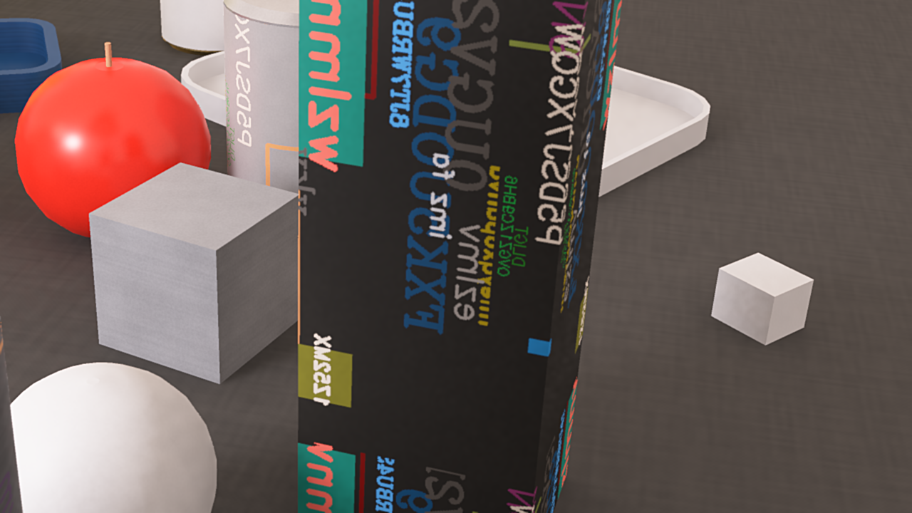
For the log: distance between the block @ column 196, row 270 and point column 625, row 383?
A) 0.168 meters B) 0.254 meters
Answer: A) 0.168 meters
As seen in the photo, which lies farther from the camera: the block @ column 196, row 270 or point column 400, row 397?
A) point column 400, row 397 B) the block @ column 196, row 270
Answer: B) the block @ column 196, row 270
I'd like to know the distance between point column 275, row 94 and point column 291, row 417.
A) 0.274 meters B) 0.149 meters C) 0.044 meters D) 0.081 meters
Answer: B) 0.149 meters
Give me the range from the camera to point column 275, row 94.
A) 0.254 meters B) 0.553 meters
Answer: B) 0.553 meters
Please report the distance between the lens and point column 290, row 404.
A) 0.483 meters B) 0.240 meters C) 0.971 meters D) 0.120 meters
Answer: A) 0.483 meters
